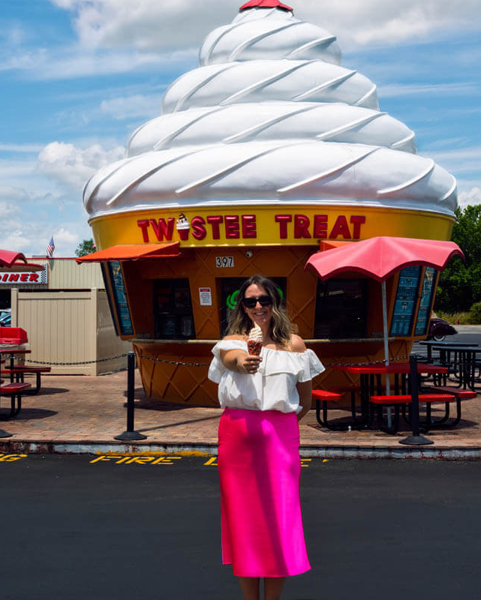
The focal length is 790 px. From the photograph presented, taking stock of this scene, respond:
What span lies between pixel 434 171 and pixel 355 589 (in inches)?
387

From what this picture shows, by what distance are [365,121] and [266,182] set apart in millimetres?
2341

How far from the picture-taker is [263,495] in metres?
4.25

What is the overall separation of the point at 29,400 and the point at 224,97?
652 centimetres

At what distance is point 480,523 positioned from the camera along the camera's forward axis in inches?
252

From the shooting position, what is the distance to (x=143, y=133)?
13.8 metres

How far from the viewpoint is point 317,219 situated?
12.2 metres

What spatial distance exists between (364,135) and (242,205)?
259 centimetres

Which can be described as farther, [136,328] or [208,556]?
[136,328]

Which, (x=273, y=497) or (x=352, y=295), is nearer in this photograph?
(x=273, y=497)

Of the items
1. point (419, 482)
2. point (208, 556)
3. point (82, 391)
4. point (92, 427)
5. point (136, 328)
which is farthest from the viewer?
point (82, 391)

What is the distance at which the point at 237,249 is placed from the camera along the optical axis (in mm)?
12400

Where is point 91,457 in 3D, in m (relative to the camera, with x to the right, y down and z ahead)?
(-1.77, 1.87, 9.51)

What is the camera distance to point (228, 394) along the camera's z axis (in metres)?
4.23

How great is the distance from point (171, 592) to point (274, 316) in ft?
6.30

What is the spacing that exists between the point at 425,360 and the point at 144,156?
7.89m

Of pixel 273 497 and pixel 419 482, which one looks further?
pixel 419 482

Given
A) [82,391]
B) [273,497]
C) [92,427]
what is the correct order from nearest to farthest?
[273,497] → [92,427] → [82,391]

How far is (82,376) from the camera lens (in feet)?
63.1

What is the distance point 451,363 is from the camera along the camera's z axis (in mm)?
16590

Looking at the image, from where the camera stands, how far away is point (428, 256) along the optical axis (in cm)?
1053

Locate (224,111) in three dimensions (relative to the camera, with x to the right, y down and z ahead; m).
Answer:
(-0.26, -3.11, 12.97)

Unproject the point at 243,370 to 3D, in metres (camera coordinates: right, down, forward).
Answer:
(0.02, 0.37, 4.14)
